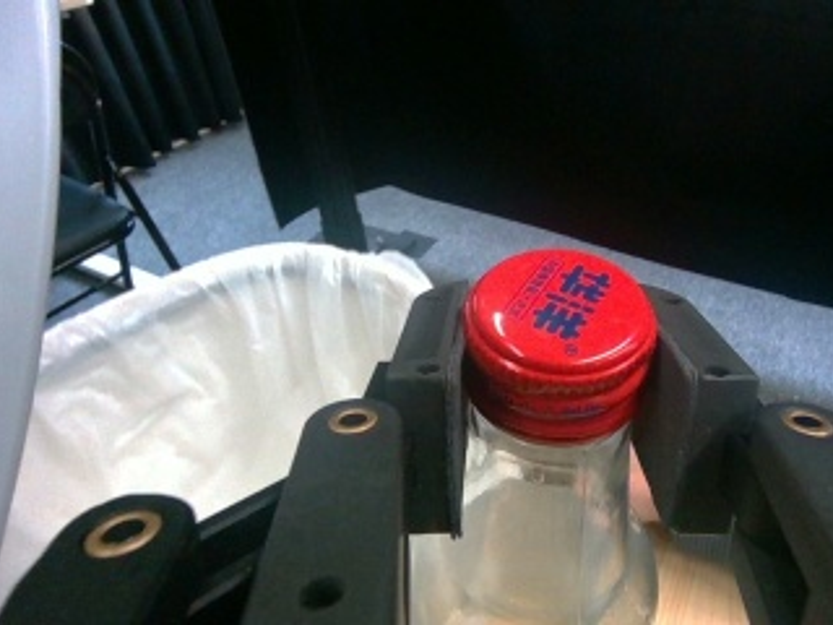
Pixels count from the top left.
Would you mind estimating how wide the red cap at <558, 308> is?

0.029 metres

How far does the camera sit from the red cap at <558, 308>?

0.093 metres

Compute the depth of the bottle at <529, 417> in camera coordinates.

0.087 metres

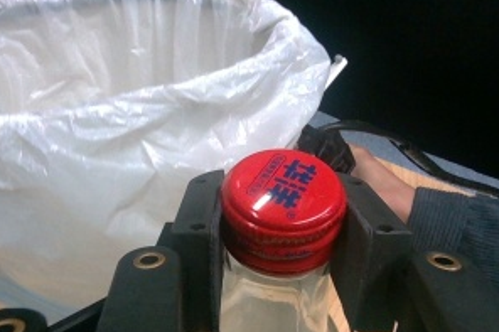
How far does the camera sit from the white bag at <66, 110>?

0.131 metres

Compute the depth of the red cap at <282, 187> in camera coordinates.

0.092 metres

